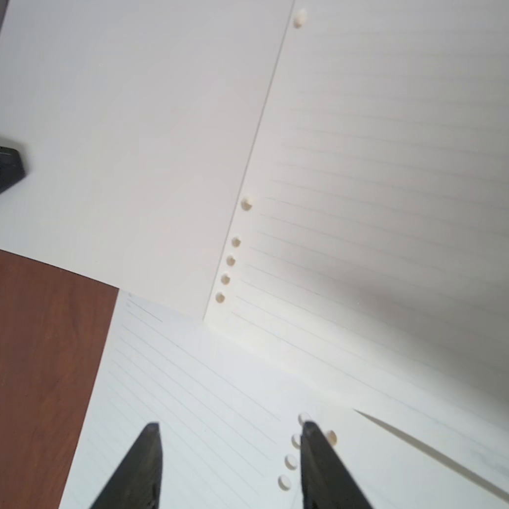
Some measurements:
<question>Put a dot at the midpoint of the notebook seen at [227, 406] and the page seen at [477, 205]: is the page seen at [477, 205] to the dot's right or left?</question>
<answer>Right</answer>
<question>An arrow in the image starts at the notebook seen at [227, 406] and ends at the page seen at [477, 205]. Ignoring vertical movement, which way does it point, right or left?</question>
<answer>Right</answer>
